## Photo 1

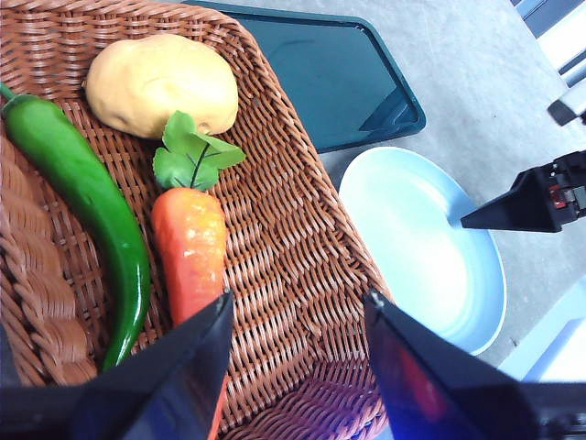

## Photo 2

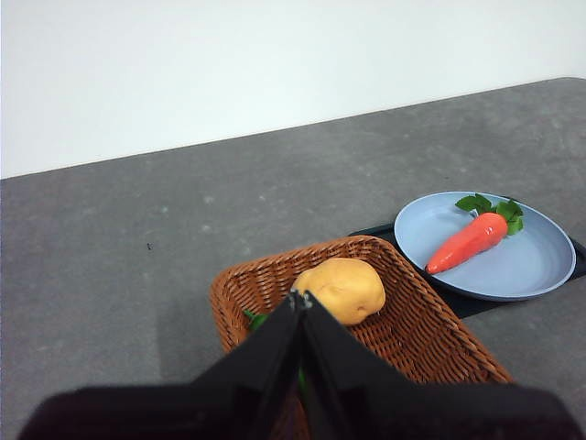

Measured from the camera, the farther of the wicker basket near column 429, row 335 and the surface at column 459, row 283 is the surface at column 459, row 283.
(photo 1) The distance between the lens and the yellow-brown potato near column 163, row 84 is 24.2 cm.
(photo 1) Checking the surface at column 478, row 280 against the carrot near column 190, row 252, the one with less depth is the carrot near column 190, row 252.
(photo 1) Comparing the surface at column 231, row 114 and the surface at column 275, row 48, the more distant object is the surface at column 275, row 48.
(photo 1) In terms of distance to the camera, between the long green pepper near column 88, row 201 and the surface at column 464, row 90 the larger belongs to the surface at column 464, row 90.
